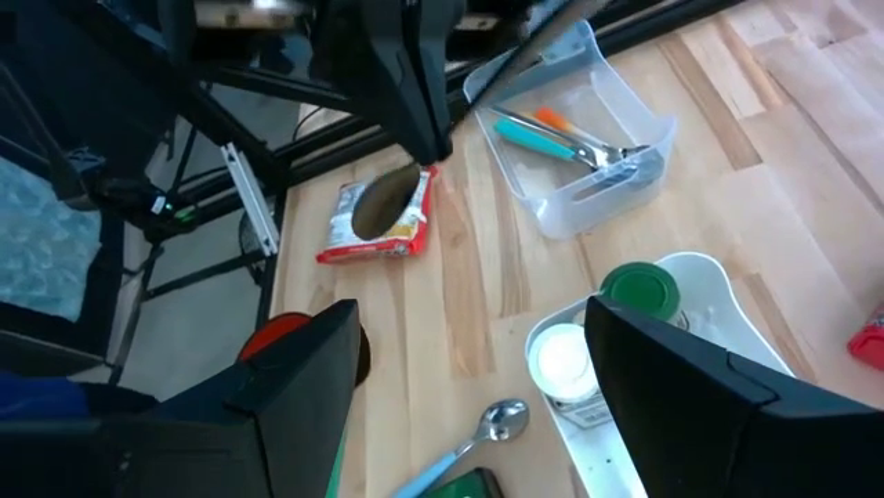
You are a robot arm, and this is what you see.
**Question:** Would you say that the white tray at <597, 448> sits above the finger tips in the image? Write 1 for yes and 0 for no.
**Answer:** 0

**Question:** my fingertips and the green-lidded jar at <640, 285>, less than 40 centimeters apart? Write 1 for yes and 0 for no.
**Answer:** 1

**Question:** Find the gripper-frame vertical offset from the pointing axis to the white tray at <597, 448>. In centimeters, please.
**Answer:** 19.9 down

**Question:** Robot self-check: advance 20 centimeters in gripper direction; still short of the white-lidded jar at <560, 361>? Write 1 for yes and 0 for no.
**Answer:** 0

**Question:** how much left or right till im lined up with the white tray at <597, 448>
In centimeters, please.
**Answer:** 10.5 to the right

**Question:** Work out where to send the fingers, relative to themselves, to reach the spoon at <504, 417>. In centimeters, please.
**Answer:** 4.2 to the right, 20.2 down, 19.6 forward

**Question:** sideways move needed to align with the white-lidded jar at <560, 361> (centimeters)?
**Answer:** 6.0 to the right

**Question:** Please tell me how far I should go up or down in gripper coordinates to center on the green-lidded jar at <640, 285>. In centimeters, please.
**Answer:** 5.9 down

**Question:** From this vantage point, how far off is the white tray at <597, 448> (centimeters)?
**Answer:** 32.8

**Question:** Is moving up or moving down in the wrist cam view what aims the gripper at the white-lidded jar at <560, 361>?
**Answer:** down

